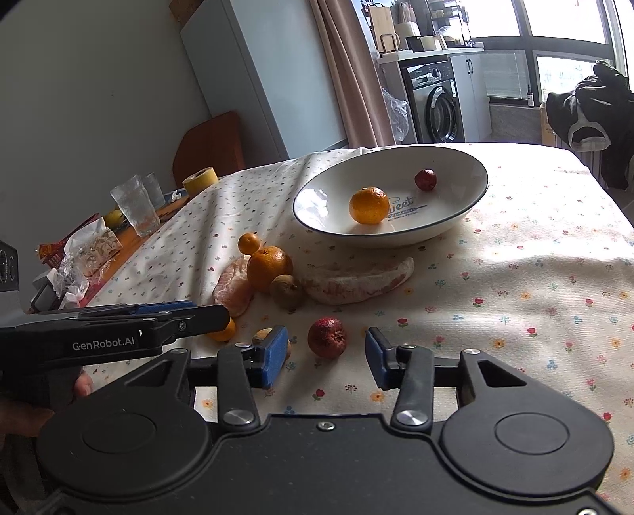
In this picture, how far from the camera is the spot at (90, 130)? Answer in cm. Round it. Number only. 90
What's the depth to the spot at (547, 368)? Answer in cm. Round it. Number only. 13
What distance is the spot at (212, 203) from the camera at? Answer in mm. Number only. 501
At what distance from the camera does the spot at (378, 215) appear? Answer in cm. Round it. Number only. 28
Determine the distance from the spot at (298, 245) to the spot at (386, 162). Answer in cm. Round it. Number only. 16
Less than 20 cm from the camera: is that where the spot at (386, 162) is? No
